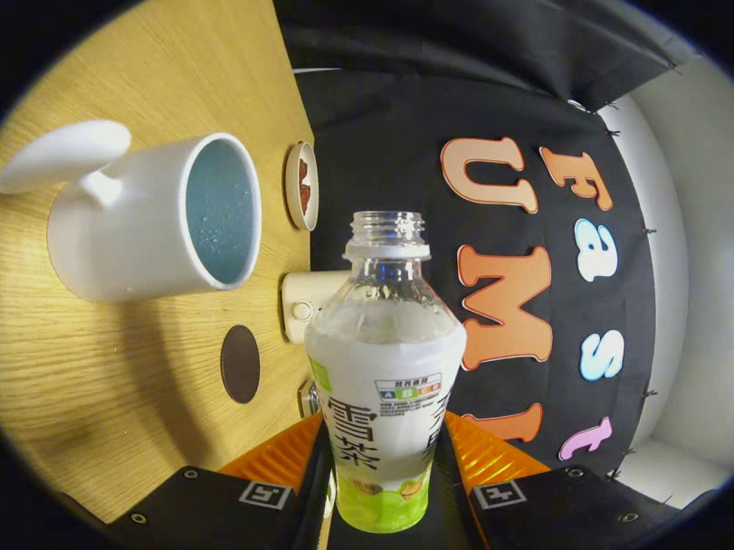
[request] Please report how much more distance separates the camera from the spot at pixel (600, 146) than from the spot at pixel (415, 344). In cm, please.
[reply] Roughly 78.9 centimeters
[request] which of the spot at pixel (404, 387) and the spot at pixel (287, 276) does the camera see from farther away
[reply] The spot at pixel (287, 276)
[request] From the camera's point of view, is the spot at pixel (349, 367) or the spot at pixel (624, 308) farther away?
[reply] The spot at pixel (624, 308)
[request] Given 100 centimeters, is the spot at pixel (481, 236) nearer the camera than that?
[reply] Yes
